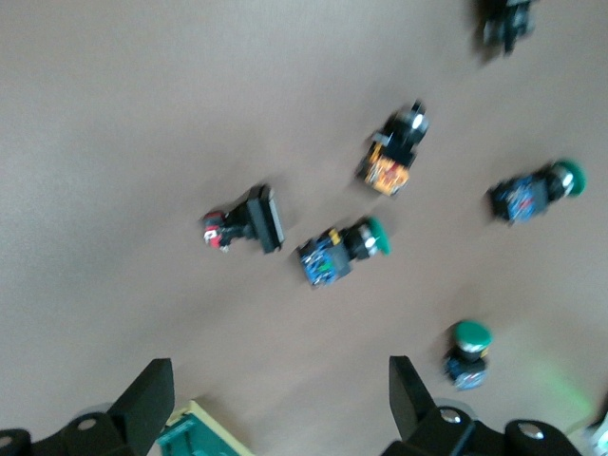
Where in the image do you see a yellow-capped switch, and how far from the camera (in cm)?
no yellow-capped switch in view
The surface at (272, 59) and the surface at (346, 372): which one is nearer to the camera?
the surface at (272, 59)
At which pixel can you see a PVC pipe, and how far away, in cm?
not in view
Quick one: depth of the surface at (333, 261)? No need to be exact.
32 cm
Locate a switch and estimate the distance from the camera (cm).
(330, 258), 32 cm
